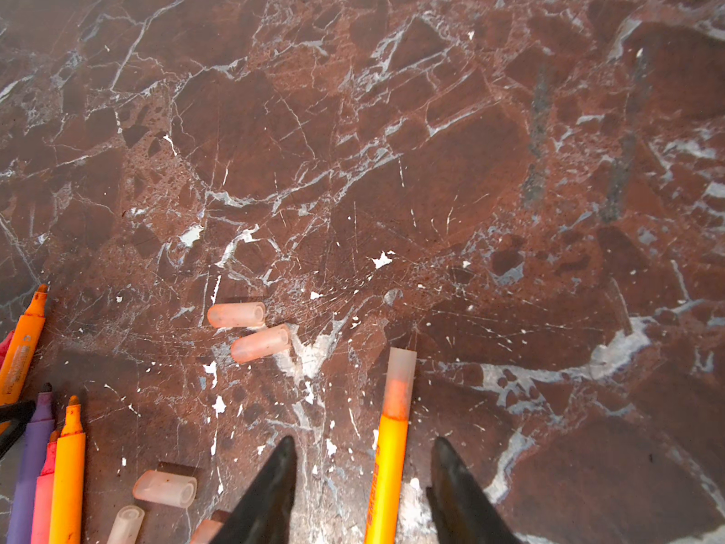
nearer item, pixel 700,56 vs pixel 586,461	Pixel 586,461
line length pixel 197,307 to pixel 378,479	16.7 cm
closer to camera (pixel 378,479 vs pixel 50,281)	Pixel 378,479
pixel 197,307 depth beyond pixel 455,488	15.8 cm
pixel 268,190 depth value	23.7 cm
